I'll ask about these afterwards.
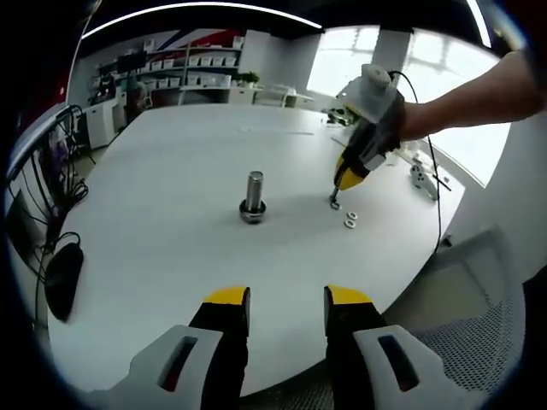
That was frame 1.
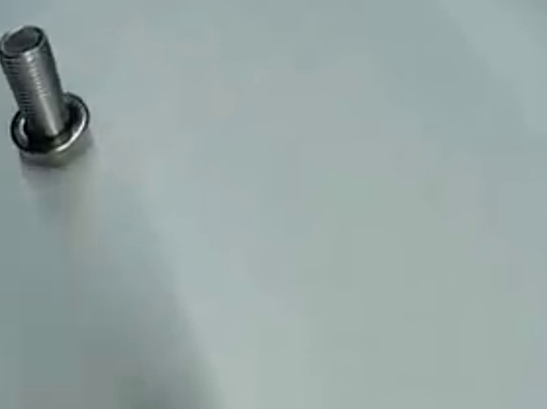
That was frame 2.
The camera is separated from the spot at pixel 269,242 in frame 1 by 23 centimeters.
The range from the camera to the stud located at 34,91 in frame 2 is 14 centimeters.
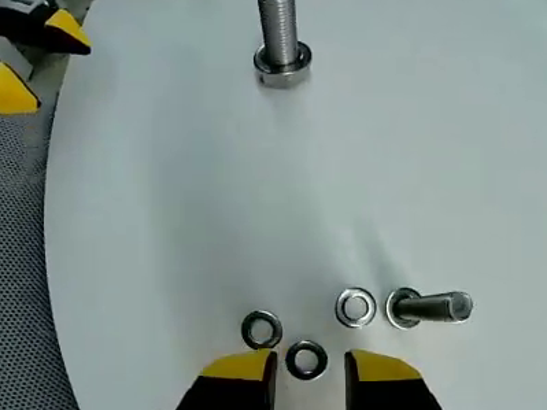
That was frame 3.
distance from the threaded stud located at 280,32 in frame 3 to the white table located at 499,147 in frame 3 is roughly 16 centimeters
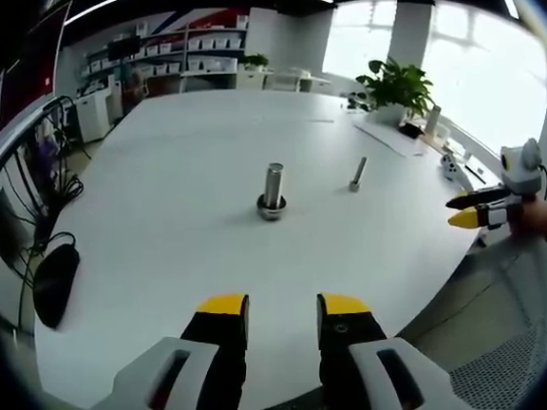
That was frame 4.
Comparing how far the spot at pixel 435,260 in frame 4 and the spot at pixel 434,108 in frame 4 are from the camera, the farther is the spot at pixel 434,108 in frame 4.
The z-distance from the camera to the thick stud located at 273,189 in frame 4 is 23 centimeters.
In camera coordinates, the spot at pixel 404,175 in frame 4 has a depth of 41 centimeters.
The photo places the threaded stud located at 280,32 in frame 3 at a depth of 14 centimeters.
